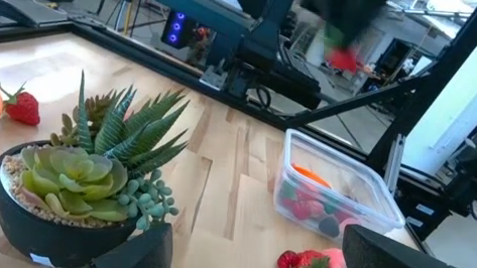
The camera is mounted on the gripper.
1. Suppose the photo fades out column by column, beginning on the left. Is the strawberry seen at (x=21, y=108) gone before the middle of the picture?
yes
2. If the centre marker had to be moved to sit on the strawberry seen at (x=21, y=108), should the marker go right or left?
left
